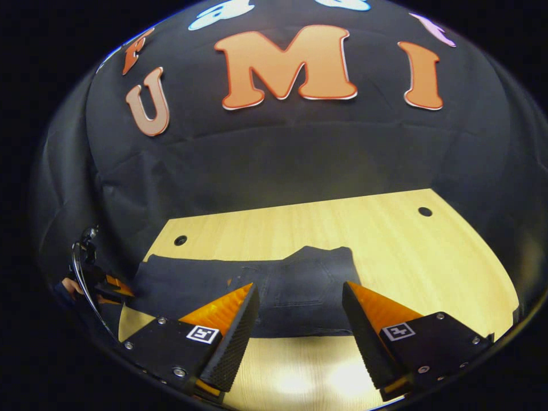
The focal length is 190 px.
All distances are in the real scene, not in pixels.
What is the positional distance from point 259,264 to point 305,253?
0.395 feet

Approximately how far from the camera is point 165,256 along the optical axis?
20.12 inches

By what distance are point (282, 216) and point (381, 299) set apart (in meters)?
0.51

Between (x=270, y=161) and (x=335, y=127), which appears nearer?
(x=335, y=127)

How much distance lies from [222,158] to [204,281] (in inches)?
15.55

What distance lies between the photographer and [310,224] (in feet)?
1.76

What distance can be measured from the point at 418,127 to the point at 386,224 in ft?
1.23

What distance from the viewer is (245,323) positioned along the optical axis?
9.9cm

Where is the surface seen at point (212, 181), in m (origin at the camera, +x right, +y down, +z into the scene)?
(-0.208, -0.090, 0.589)

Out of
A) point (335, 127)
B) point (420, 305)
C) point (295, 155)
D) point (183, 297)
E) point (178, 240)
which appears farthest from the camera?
point (178, 240)

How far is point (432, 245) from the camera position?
34.7cm

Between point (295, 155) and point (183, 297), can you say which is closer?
point (183, 297)

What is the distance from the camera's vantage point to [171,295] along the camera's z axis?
0.35 metres

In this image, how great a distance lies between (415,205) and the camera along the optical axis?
508 mm

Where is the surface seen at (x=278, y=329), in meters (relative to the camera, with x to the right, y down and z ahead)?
(0.000, 0.261, 0.267)

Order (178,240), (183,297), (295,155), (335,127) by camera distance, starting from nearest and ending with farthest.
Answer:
(183,297)
(335,127)
(295,155)
(178,240)

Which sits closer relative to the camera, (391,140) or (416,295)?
(416,295)

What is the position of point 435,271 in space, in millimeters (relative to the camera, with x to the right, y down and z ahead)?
(378, 178, 278)

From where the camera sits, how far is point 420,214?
464 mm

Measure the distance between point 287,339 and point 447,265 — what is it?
426 millimetres

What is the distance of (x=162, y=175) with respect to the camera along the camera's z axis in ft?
1.89

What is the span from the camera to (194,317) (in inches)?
3.51

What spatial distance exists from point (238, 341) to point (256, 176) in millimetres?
528
